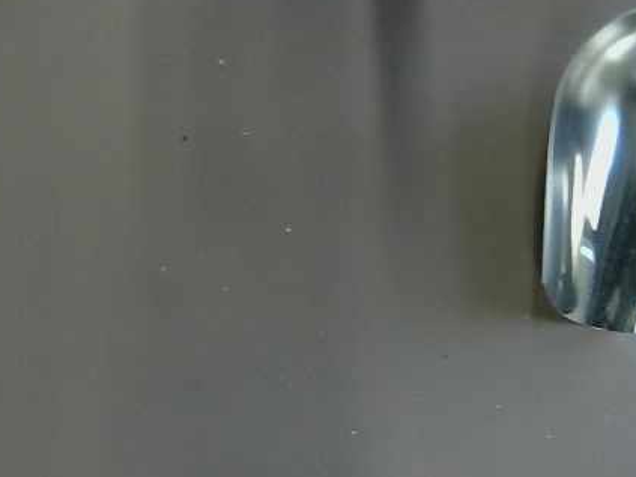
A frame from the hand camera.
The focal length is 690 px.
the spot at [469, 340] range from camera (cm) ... 33
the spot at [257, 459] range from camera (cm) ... 34
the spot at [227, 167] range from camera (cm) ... 35
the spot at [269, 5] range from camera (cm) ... 36
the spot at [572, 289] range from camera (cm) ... 32
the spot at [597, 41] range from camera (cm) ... 30
